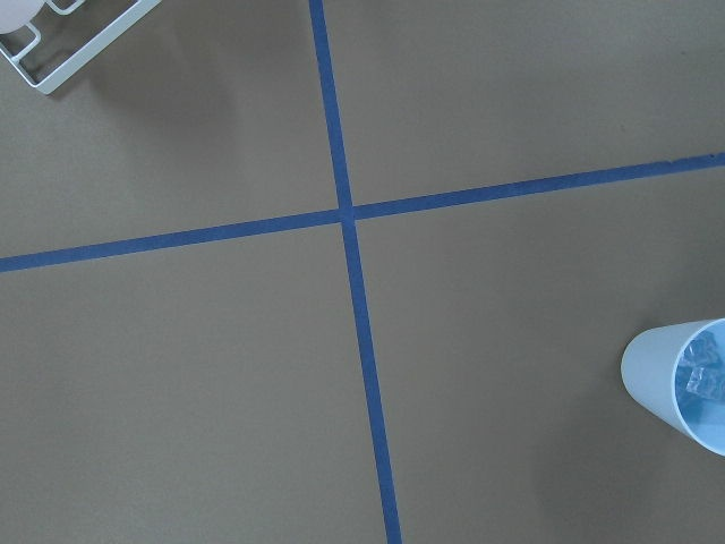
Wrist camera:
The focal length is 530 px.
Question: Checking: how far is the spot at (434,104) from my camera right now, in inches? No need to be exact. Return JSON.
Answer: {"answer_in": 15}

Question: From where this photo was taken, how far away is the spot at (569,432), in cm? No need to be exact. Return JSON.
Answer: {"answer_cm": 37}

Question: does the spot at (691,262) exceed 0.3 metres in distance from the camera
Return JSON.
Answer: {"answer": true}

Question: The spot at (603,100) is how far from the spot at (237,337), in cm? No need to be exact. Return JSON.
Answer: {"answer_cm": 31}

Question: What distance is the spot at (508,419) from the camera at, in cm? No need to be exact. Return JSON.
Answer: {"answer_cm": 37}

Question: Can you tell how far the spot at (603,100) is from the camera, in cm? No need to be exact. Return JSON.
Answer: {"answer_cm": 38}

